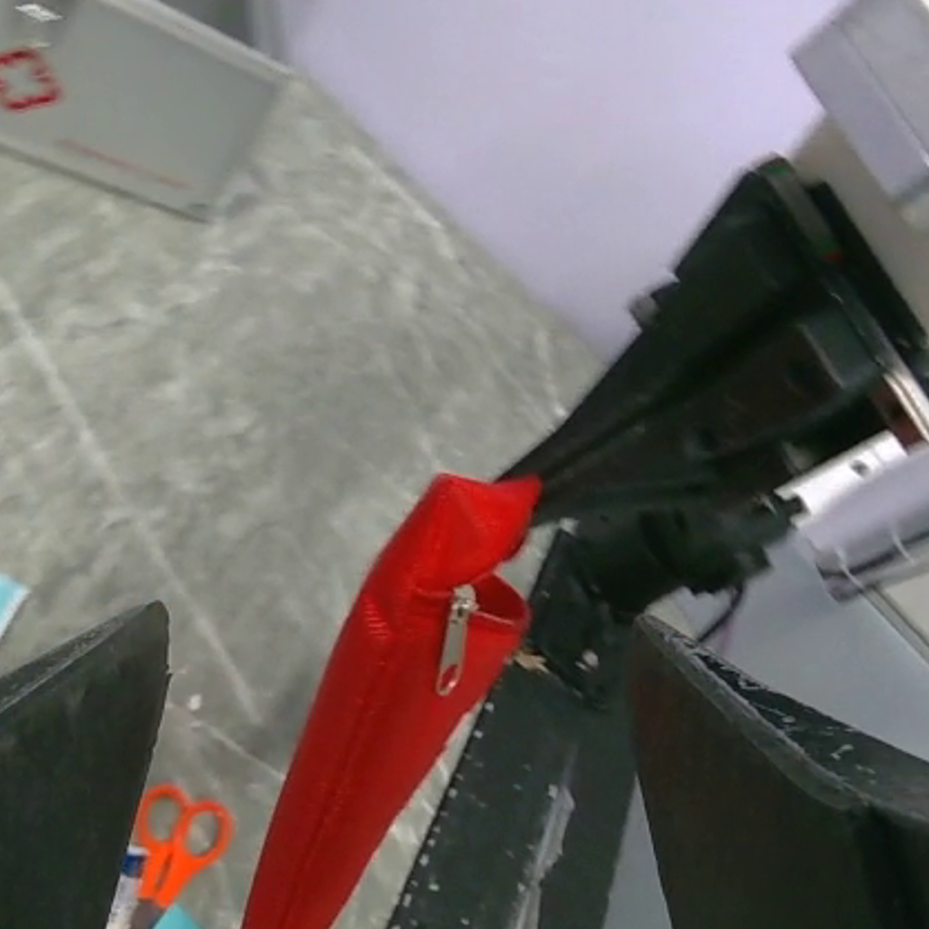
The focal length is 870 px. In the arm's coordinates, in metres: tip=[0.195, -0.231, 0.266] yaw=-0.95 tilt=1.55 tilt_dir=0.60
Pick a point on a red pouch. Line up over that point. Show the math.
Red pouch: pixel (434, 627)
Going straight down, the gripper lands at: (24, 925)
Error right in the image: about 0.023 m
Error up in the image: about 0.020 m
Image right, in the arm's axes = (cos(yaw), sin(yaw)) = (cos(-0.95), sin(-0.95)) = (0.582, -0.813)
Image up, in the arm's axes = (-sin(yaw), cos(yaw)) = (0.813, 0.582)
Move = error right * image right + error up * image up = 0.023 * (0.582, -0.813) + 0.020 * (0.813, 0.582) = (0.030, -0.007) m
Goal = tip + move = (0.195, -0.231) + (0.030, -0.007) = (0.225, -0.238) m
Length of the move = sqrt(0.030^2 + (-0.007)^2) = 0.031 m
Lined up before moving (within 0.02 m)? 0.031 >= 0.02, so no
